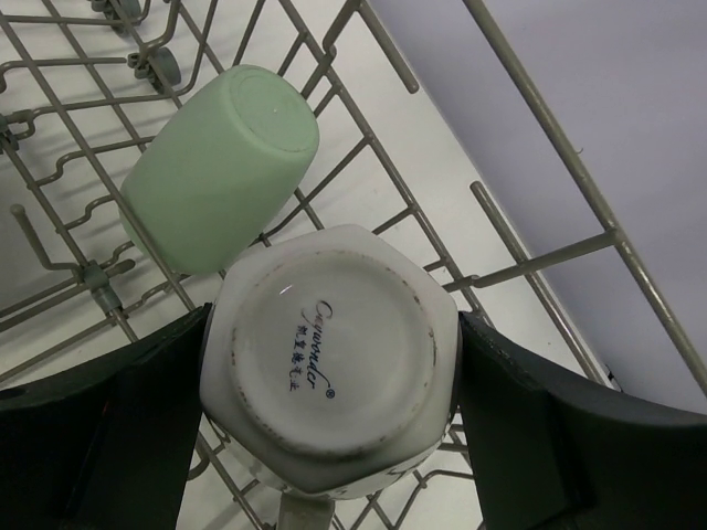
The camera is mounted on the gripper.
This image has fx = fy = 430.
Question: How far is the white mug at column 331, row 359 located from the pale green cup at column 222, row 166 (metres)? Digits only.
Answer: 0.128

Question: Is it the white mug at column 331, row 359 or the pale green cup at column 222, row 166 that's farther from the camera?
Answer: pale green cup

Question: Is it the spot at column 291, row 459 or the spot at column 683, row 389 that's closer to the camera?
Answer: spot at column 291, row 459

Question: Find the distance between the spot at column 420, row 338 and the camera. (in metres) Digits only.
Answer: 0.106

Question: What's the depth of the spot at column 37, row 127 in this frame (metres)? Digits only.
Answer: 0.266

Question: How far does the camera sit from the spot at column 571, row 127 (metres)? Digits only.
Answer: 0.445

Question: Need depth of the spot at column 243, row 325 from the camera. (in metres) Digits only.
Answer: 0.101

